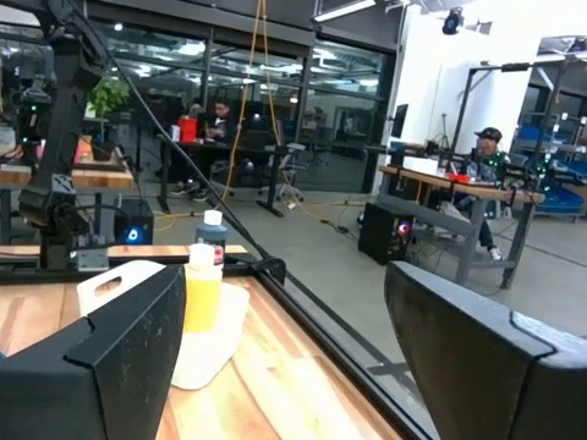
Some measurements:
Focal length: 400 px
Project the fingertip-to-yellow bottle vector onto the approach axis: how long is it? about 29.0 cm
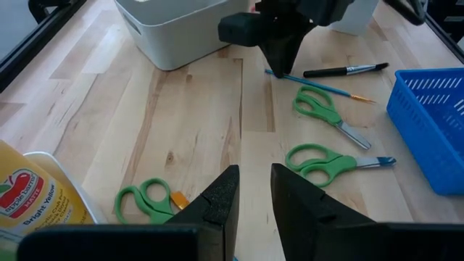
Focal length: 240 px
Project the fingertip-to-white bin near (171, 25) vector onto the approach axis: how long is it? about 24.8 cm
